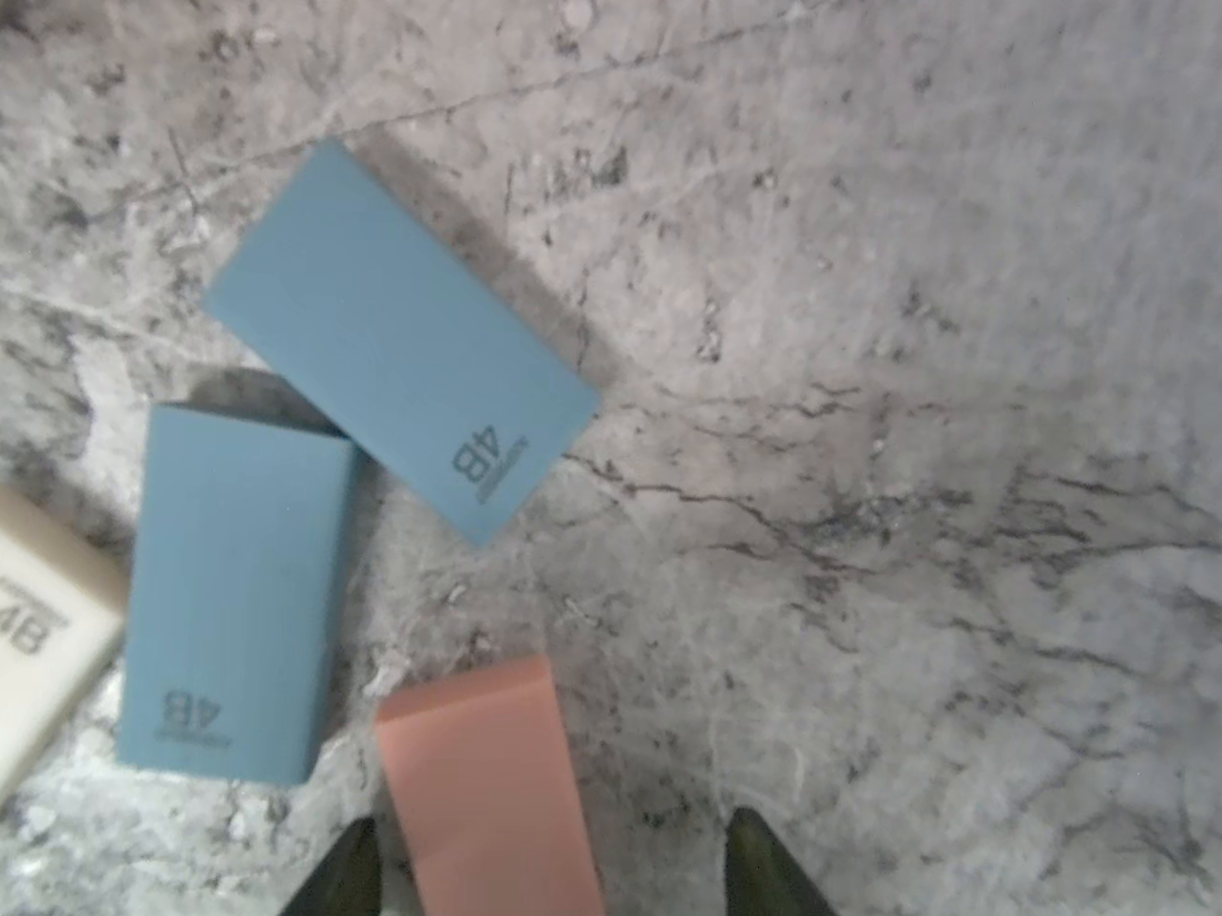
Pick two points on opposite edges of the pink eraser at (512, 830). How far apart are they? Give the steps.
True size ≈ 2.4 cm
Opposite edges: (407, 856), (582, 814)
Size in the image = √((582 − 407)² + (856 − 814)²) = 180 px
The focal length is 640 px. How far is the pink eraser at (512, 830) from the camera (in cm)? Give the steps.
Depth = focal length × true size / size in the image = 640 × 2.4 / 180 = 8.5 cm
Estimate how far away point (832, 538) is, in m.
0.096
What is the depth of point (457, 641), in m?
0.094
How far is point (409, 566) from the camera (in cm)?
9.1
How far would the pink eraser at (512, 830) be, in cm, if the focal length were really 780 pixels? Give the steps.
Depth = focal length × true size / size in the image = 780 × 2.4 / 180 = 10.4 cm
